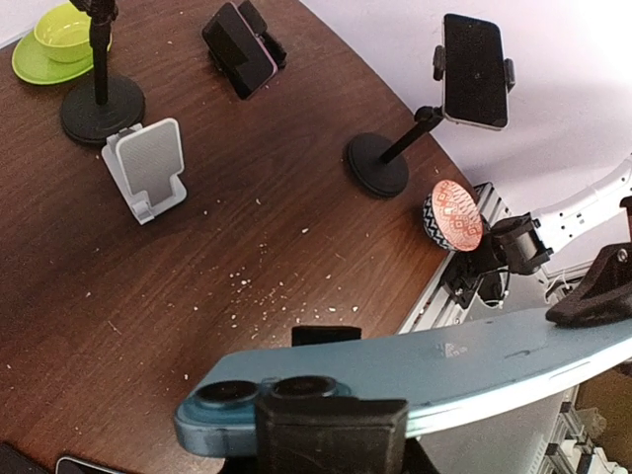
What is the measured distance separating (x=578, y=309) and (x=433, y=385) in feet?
0.21

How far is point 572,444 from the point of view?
0.56m

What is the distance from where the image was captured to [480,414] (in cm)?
6.1

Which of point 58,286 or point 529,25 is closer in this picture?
point 58,286

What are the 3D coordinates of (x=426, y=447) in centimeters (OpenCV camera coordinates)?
(14.2, 28.3, 39.5)

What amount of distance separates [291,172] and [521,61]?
46.6 cm

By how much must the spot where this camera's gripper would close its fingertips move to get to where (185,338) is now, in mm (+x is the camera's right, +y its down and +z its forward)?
(-145, 41, 219)

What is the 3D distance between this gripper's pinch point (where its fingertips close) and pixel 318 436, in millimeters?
50

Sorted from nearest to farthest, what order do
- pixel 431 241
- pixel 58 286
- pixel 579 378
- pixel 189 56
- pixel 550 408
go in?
pixel 579 378 < pixel 58 286 < pixel 189 56 < pixel 431 241 < pixel 550 408

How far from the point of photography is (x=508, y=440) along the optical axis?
47.3 centimetres

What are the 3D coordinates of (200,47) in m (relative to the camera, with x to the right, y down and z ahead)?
(-0.192, -0.307, 0.427)

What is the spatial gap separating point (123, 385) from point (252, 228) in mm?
227

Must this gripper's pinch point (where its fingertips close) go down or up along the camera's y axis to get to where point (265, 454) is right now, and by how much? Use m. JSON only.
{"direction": "up", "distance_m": 0.016}

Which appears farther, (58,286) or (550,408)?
(550,408)

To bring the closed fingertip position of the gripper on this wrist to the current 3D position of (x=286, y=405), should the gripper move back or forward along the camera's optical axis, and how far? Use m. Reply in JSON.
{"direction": "back", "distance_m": 0.041}

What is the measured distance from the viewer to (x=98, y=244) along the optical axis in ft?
0.97

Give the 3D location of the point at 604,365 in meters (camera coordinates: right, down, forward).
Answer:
(0.076, 0.032, 0.064)

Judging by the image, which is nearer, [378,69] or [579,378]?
[579,378]

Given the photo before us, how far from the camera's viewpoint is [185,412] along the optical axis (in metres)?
0.06

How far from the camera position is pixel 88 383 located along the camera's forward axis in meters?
0.25

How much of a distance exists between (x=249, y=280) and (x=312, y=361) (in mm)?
273

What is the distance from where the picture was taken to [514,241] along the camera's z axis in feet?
1.41

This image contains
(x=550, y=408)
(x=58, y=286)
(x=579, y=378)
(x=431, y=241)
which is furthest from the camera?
(x=550, y=408)

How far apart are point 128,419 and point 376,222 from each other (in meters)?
0.40

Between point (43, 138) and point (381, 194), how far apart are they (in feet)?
1.53

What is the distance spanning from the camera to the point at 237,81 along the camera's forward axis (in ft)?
1.33

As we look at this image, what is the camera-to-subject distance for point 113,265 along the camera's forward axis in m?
0.30
